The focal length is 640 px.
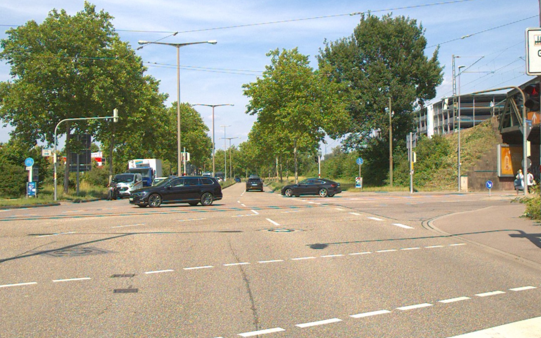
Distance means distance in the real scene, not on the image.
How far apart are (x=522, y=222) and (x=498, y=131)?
44584 mm

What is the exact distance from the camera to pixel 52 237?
1513 centimetres

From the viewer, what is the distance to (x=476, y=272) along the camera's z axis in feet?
32.0

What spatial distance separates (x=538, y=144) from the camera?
6259cm

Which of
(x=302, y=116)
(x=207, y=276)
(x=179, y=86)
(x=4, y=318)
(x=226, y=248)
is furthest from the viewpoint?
(x=302, y=116)

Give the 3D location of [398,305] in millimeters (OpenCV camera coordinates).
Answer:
(1466, 1495, 7346)

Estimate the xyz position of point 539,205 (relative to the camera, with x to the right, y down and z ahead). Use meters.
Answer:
(7.88, 1.01, 18.76)

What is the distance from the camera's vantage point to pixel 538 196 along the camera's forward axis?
19516mm

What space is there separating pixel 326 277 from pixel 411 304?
6.12 ft

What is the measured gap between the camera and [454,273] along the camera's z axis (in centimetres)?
958

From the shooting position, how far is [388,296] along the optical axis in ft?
26.1

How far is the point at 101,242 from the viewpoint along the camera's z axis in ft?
45.5

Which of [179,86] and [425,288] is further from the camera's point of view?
[179,86]

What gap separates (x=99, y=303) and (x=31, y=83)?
42.2 meters

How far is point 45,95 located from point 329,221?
32487mm

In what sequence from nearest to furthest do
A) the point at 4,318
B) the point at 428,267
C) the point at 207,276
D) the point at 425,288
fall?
the point at 4,318, the point at 425,288, the point at 207,276, the point at 428,267

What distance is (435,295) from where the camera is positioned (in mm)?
7998

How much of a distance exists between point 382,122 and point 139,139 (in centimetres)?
2869

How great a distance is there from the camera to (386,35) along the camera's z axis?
6370 cm

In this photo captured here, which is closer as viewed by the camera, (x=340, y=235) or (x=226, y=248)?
(x=226, y=248)

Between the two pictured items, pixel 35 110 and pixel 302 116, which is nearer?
pixel 35 110

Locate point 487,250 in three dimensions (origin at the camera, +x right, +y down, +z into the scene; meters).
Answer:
(4.23, 1.52, 12.47)

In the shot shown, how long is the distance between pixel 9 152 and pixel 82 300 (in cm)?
5552
